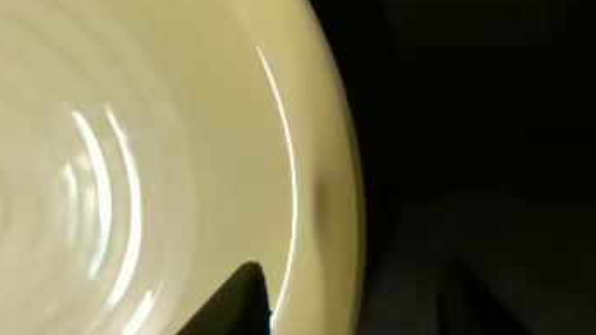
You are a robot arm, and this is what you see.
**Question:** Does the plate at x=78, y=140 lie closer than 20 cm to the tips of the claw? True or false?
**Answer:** true

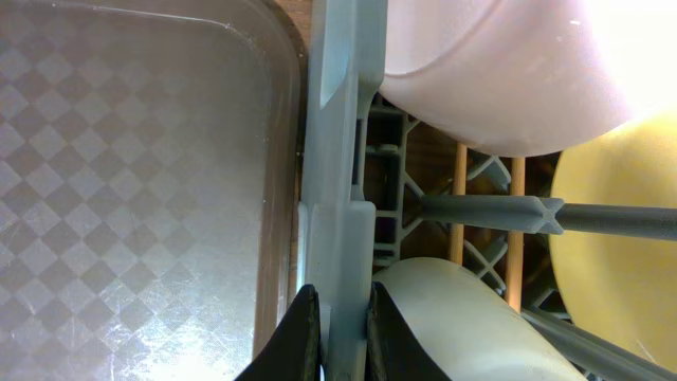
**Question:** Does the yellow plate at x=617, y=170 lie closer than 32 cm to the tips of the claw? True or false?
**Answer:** true

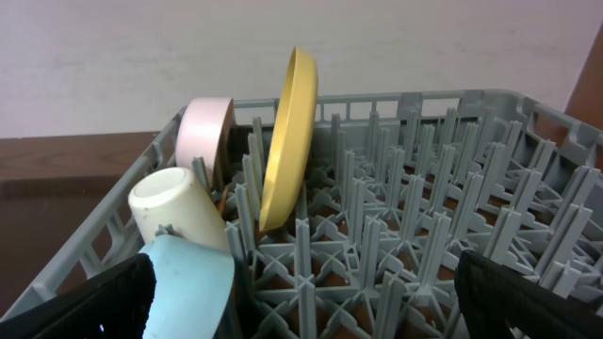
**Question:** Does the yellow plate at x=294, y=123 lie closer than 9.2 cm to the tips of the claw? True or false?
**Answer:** false

